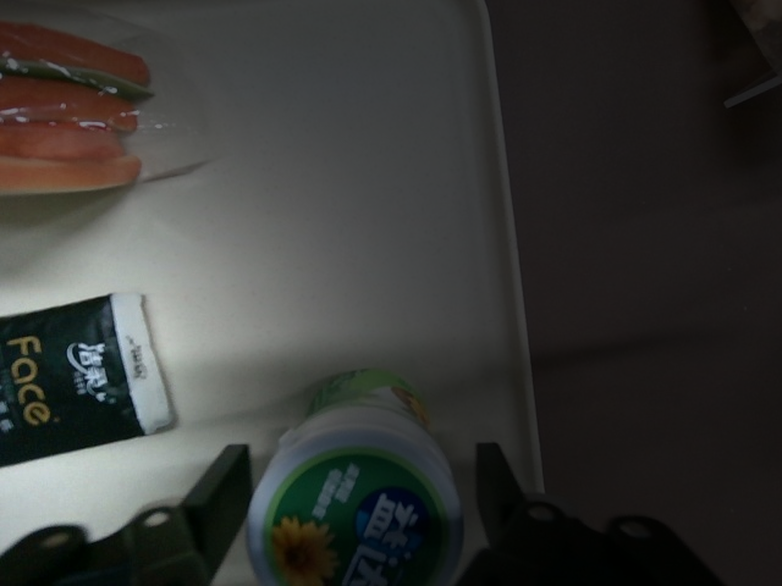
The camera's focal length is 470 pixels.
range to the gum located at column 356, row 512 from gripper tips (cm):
4.0
